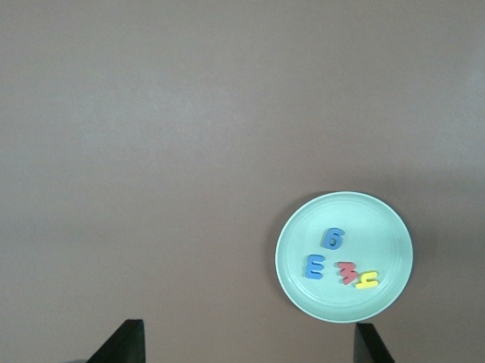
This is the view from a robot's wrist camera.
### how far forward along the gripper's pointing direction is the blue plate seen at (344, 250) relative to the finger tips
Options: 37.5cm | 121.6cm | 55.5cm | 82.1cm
37.5cm

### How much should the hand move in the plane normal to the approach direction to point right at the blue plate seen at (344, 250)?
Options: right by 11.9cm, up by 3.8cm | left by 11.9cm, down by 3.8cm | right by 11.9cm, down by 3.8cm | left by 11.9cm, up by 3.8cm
right by 11.9cm, down by 3.8cm

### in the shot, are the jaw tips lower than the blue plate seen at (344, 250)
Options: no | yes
yes

